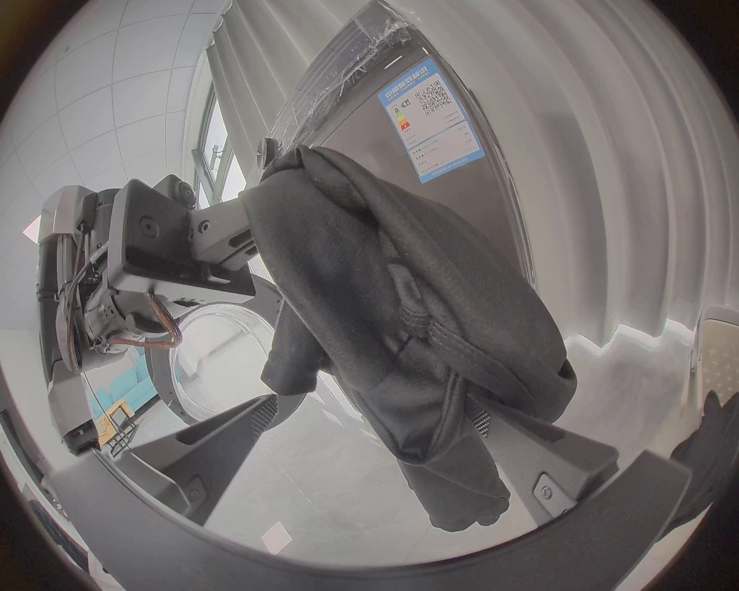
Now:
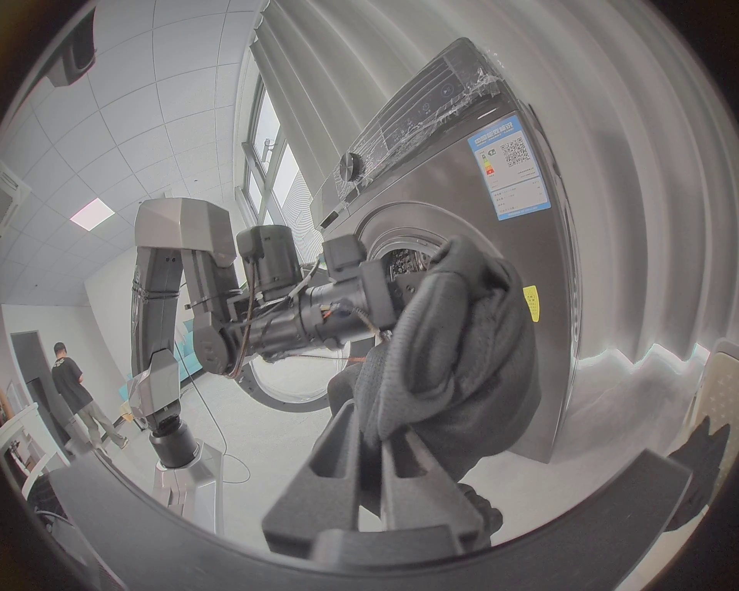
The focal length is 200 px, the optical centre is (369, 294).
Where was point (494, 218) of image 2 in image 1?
[415, 182]
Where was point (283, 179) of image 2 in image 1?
[231, 188]
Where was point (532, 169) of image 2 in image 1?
[455, 113]
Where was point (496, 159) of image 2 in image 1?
[411, 110]
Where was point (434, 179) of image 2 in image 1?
[345, 149]
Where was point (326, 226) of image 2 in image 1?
hidden
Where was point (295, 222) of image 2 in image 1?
hidden
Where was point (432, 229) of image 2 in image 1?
hidden
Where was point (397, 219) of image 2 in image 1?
hidden
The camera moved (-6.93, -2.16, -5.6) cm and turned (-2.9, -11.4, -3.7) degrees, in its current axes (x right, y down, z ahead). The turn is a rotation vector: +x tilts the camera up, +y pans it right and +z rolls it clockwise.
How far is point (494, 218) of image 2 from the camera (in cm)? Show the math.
In image 1: (415, 182)
Lens distortion: too large to triangulate
Depth by eye ≈ 22.2 cm
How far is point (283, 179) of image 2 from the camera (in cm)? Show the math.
In image 1: (231, 188)
Lens distortion: too large to triangulate
Depth by eye ≈ 207.5 cm
